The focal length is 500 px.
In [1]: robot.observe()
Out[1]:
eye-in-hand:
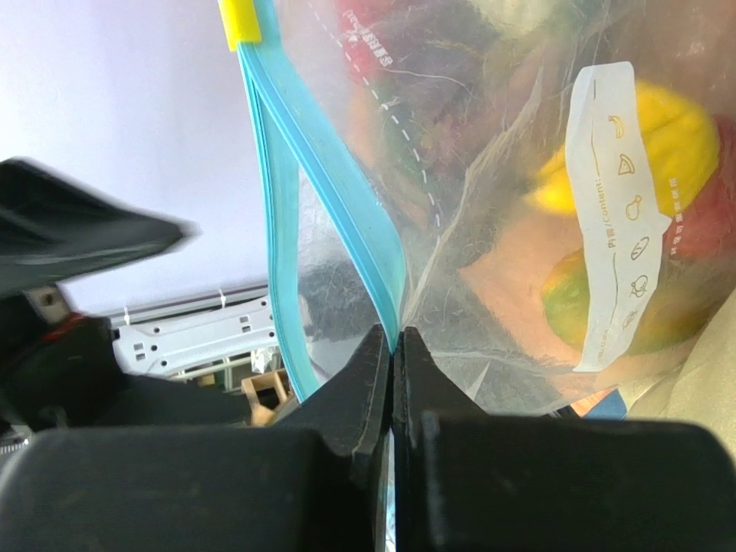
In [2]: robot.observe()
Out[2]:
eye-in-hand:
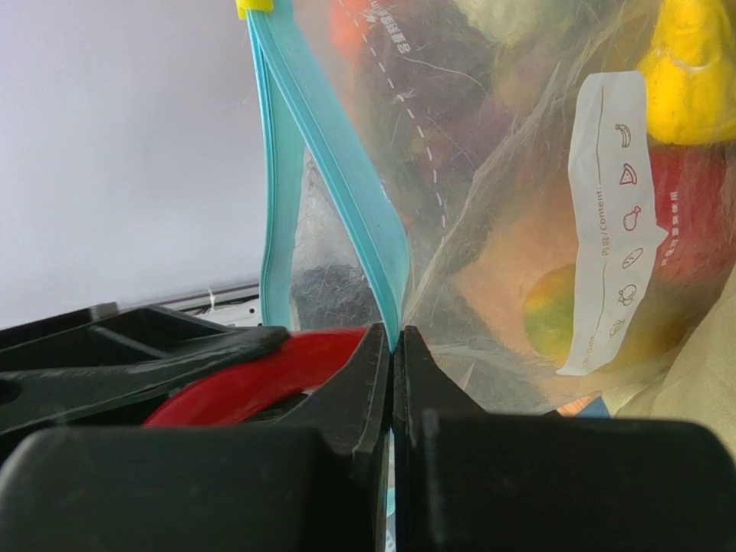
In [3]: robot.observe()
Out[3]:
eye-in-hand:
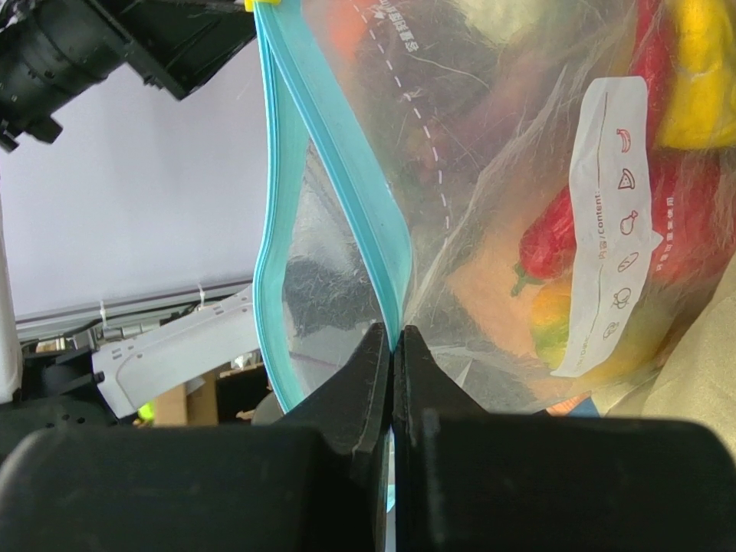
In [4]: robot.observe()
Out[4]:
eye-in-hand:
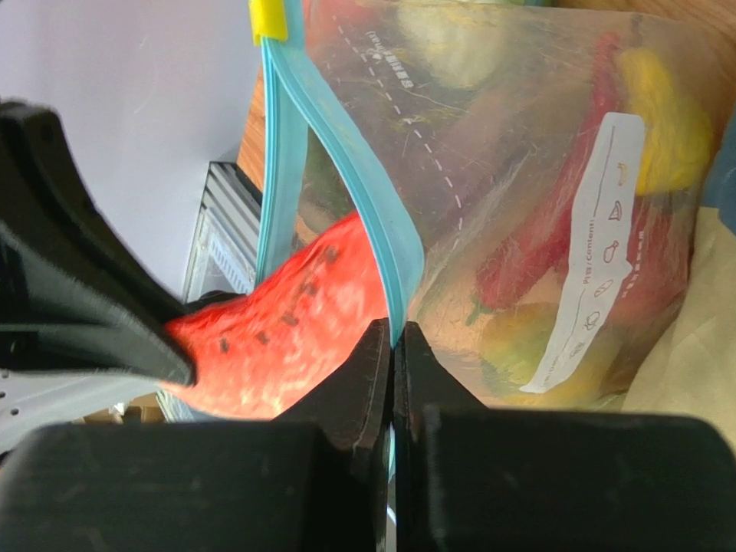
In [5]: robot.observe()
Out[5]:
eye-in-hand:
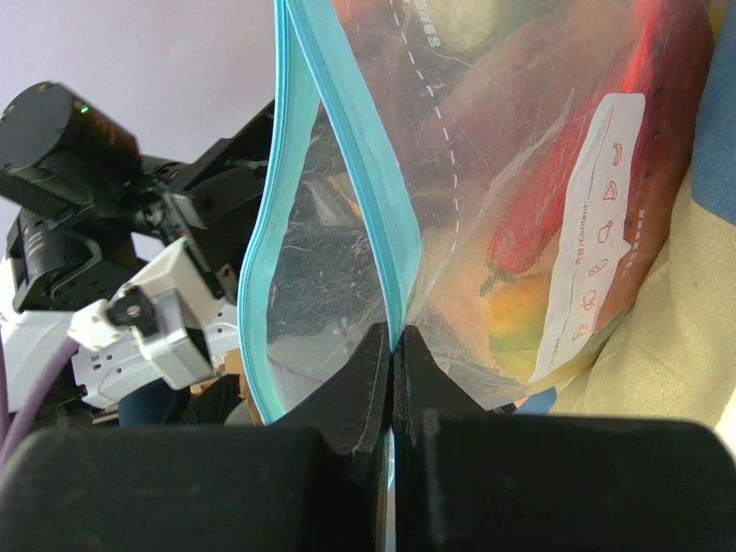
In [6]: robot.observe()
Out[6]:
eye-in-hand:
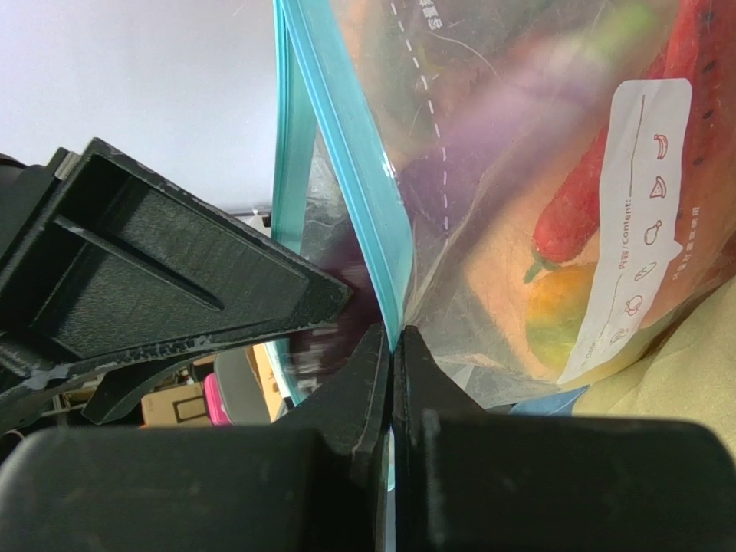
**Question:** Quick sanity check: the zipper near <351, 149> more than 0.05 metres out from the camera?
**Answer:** Yes

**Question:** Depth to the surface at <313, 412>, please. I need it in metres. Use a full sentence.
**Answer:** The distance between the lens and the surface at <313, 412> is 0.082 metres.

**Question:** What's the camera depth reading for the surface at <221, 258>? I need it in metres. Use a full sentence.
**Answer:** In this image, the depth of the surface at <221, 258> is roughly 0.145 metres.

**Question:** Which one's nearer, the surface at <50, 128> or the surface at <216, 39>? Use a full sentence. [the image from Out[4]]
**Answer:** The nearer to the camera, of the surface at <50, 128> and the surface at <216, 39>, is the surface at <50, 128>.

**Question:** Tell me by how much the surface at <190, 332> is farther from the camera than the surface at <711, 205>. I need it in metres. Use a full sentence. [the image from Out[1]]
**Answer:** The distance from the camera to the surface at <190, 332> exceeds that to the surface at <711, 205> by 0.326 metres.

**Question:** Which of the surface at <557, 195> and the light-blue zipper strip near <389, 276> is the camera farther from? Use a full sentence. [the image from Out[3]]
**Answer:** In terms of distance to the camera, between the surface at <557, 195> and the light-blue zipper strip near <389, 276> the larger belongs to the surface at <557, 195>.

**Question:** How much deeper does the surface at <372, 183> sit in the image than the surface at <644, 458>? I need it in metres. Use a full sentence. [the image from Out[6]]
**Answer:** The surface at <372, 183> sits deeper in the scene than the surface at <644, 458>, by 0.085 metres.

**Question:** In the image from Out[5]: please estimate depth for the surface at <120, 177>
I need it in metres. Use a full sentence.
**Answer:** As far as I can tell, the surface at <120, 177> is 0.305 metres from the camera.

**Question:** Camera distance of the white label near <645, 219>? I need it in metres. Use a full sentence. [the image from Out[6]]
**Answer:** The white label near <645, 219> is at a depth of 0.171 metres.

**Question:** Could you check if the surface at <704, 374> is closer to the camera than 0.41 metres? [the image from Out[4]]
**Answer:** Yes

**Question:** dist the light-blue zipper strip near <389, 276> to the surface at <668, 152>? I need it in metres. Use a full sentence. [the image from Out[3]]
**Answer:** distance from the light-blue zipper strip near <389, 276> to the surface at <668, 152> is roughly 0.147 metres

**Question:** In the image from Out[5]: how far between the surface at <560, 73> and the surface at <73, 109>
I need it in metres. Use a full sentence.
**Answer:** Between the surface at <560, 73> and the surface at <73, 109>, the distance is 0.250 metres.

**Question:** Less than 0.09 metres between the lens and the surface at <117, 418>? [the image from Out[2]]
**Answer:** No

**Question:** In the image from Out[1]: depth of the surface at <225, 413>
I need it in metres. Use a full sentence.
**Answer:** Seen from the camera, the surface at <225, 413> lies at a depth of 0.223 metres.

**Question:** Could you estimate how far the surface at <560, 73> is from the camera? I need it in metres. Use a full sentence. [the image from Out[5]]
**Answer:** From where the picture was taken, the surface at <560, 73> is about 0.159 metres away.

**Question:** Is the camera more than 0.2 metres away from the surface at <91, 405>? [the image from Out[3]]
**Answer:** Yes

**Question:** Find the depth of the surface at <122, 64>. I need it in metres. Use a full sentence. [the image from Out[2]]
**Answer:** The camera sees the surface at <122, 64> at a depth of 0.625 metres.

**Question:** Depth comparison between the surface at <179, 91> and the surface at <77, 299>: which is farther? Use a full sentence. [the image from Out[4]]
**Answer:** Of the pair the surface at <179, 91> and the surface at <77, 299>, the one farther out is the surface at <179, 91>.

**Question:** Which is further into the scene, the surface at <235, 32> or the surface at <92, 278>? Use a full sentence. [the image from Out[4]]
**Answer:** Depth comparison of the surface at <235, 32> and the surface at <92, 278>: the farther is the surface at <235, 32>.

